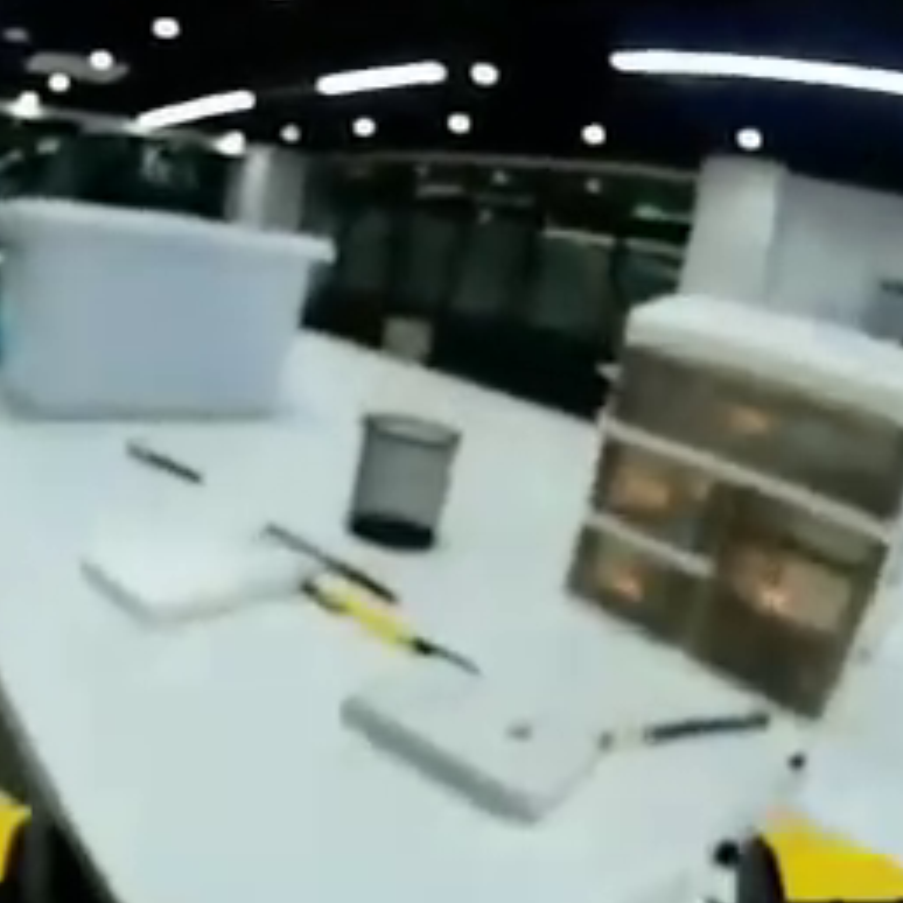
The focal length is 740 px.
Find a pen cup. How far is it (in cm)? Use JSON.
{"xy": [404, 477], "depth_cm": 59.5}
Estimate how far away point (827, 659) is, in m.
0.41
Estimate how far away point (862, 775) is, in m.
0.37
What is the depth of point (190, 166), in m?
5.95
